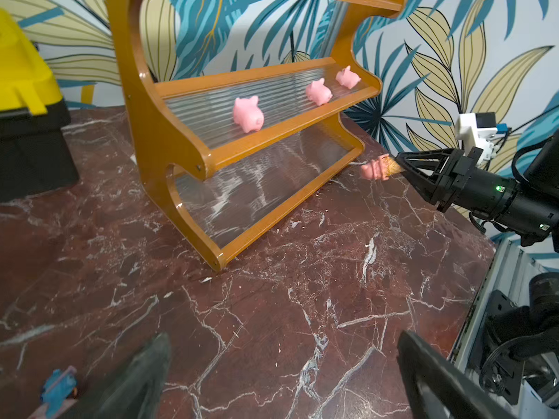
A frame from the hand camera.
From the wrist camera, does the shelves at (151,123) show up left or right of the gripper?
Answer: left
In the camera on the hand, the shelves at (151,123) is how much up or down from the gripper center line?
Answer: up by 4.9 centimeters
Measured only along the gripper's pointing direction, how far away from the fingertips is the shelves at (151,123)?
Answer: 21.0 centimeters
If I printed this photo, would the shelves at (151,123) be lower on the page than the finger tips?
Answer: no
